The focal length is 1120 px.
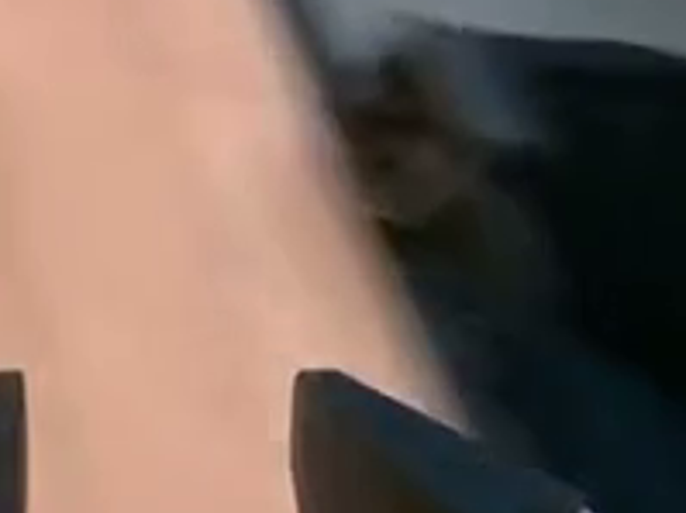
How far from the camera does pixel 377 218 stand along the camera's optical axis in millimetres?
337

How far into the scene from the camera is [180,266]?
0.304 m

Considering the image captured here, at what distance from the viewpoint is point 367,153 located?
33.6cm

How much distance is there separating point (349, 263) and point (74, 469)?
0.365 ft

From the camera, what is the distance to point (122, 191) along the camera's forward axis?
308 millimetres

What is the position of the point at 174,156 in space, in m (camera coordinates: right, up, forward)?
(-0.049, 0.029, 0.325)

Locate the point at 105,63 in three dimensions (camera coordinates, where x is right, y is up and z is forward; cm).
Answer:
(-7.1, 5.8, 33.1)

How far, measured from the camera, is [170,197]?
0.316m

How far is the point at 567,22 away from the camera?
1.969m

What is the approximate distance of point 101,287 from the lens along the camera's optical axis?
0.944ft

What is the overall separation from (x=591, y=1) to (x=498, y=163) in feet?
5.903

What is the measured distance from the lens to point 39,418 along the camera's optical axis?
260mm

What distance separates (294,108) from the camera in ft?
1.181

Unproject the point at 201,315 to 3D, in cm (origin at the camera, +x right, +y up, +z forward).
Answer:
(-3.8, -1.6, 29.9)
